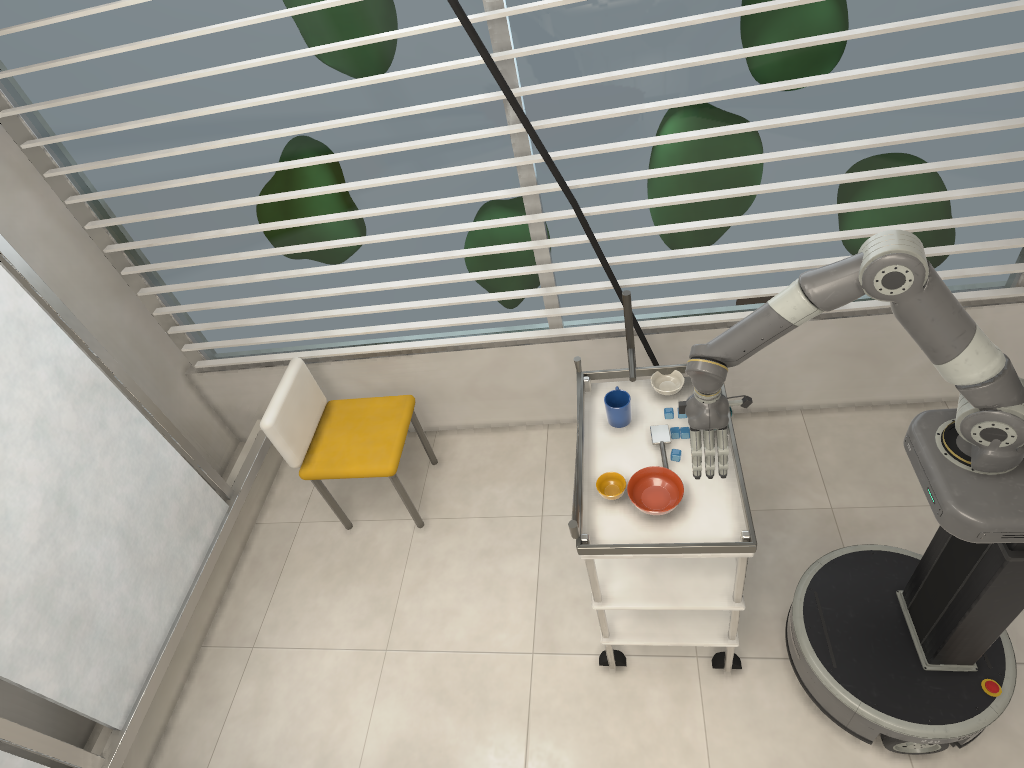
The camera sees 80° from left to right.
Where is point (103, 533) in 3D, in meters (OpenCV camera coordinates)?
(-1.445, 0.529, 2.148)

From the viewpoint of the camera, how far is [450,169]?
212.4 cm

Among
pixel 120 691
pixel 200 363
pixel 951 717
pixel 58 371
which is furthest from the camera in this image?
pixel 200 363

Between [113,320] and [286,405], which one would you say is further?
[113,320]

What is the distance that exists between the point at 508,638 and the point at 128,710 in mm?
1398

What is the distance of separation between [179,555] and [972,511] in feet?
8.68

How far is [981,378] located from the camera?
1098 mm

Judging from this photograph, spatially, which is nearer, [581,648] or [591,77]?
[591,77]

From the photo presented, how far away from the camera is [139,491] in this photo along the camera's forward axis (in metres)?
2.31

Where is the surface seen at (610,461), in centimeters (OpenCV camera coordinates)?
(29.2, 22.9, 179.7)

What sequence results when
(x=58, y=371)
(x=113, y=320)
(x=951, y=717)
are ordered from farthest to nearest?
(x=113, y=320)
(x=58, y=371)
(x=951, y=717)

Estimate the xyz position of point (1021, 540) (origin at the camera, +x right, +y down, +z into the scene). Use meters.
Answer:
(0.974, 0.299, 1.161)

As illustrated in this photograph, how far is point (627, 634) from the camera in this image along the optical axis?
6.593ft

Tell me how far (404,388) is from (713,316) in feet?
4.86

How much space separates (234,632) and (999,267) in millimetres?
3353

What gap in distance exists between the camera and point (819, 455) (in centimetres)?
266.2

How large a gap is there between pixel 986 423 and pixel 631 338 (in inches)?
36.65

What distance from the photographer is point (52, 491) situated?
6.478ft

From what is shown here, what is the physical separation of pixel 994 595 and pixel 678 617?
864 millimetres

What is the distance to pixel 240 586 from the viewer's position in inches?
109.57

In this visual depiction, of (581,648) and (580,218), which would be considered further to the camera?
(581,648)

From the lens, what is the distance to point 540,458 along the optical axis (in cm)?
295.4

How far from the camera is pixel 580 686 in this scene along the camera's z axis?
7.209 ft
